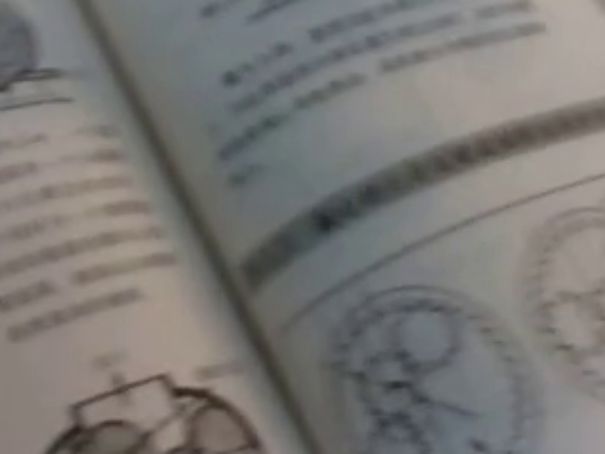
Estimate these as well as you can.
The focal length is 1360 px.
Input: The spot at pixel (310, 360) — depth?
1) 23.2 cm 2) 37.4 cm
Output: 1
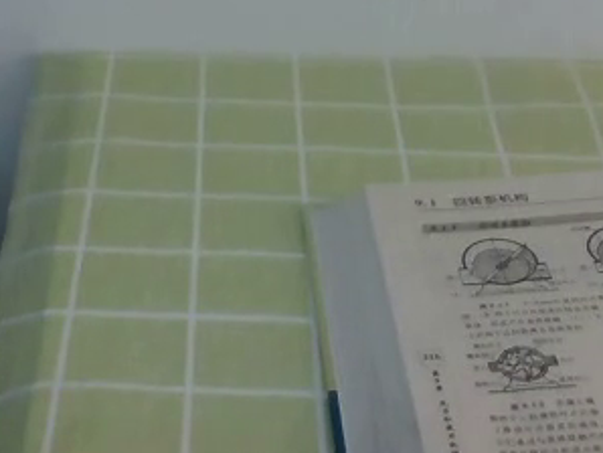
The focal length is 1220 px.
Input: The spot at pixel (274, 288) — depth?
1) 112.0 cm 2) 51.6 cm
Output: 2
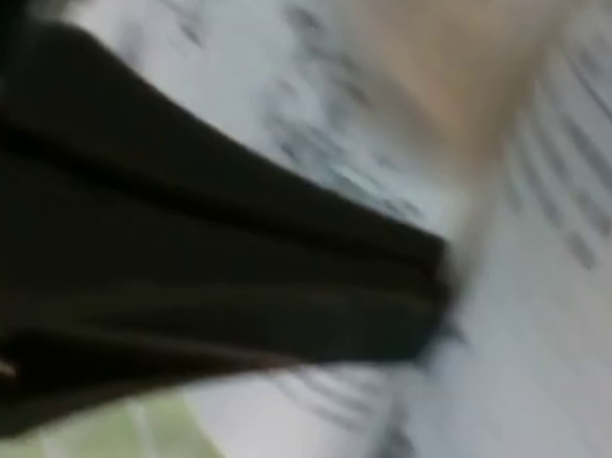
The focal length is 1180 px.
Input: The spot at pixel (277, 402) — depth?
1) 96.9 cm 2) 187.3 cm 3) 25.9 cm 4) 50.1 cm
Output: 3
